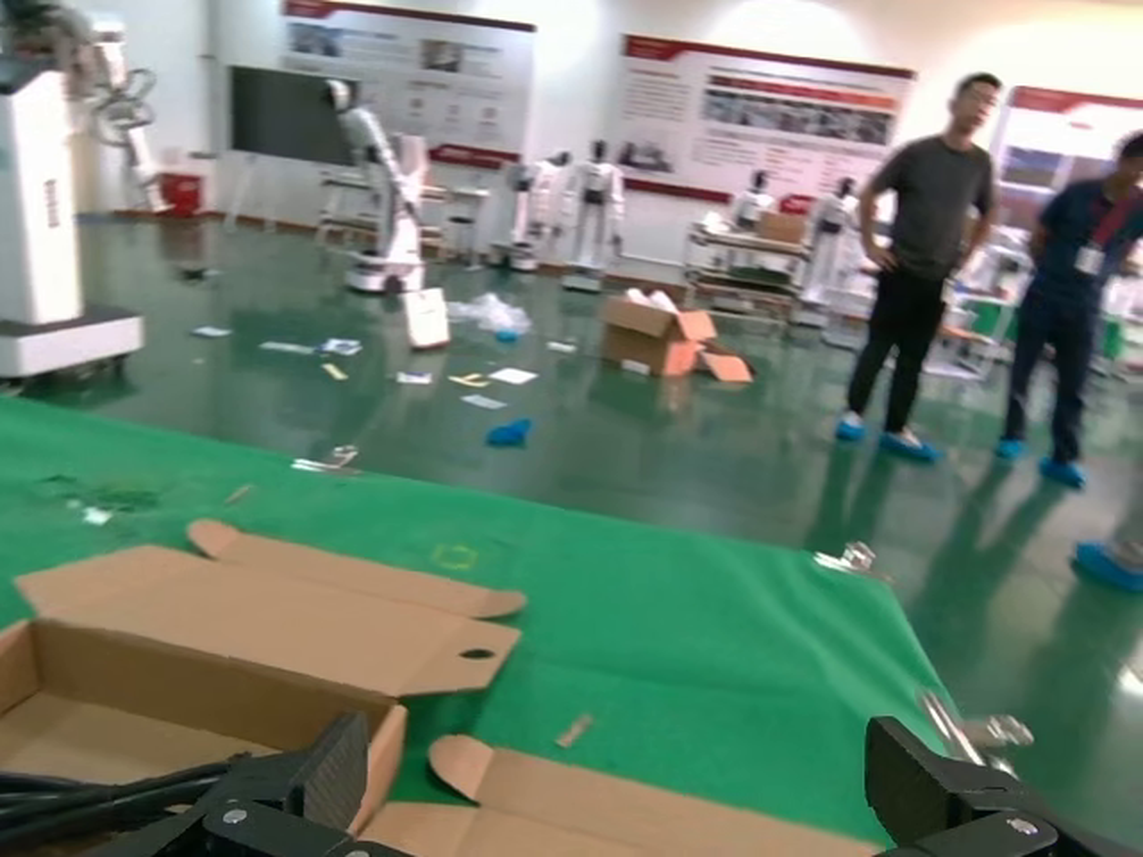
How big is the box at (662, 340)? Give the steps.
True size ≈ 61.3 cm
Edge pixels: (604, 330), (699, 347)
Size in pixels = √((699 - 604)² + (347 - 330)²) = 97 px
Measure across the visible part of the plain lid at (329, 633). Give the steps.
True size ≈ 31.9 cm
Edge pixels: (48, 571), (496, 671)
Size in pixels = √((496 - 48)² + (671 - 571)²) = 459 px
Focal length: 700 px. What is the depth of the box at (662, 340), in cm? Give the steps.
Depth = focal length × true size / size in pixels = 700 × 61.3 / 97 = 442.4 cm
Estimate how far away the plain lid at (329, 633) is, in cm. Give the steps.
Depth = focal length × true size / size in pixels = 700 × 31.9 / 459 = 48.6 cm
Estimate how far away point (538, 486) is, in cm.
266.3
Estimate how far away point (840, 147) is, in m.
5.730
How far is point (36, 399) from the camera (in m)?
2.677
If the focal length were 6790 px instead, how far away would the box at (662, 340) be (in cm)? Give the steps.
Depth = focal length × true size / size in pixels = 6790 × 61.3 / 97 = 4291.0 cm
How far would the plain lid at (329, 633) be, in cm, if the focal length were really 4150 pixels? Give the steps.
Depth = focal length × true size / size in pixels = 4150 × 31.9 / 459 = 288.4 cm
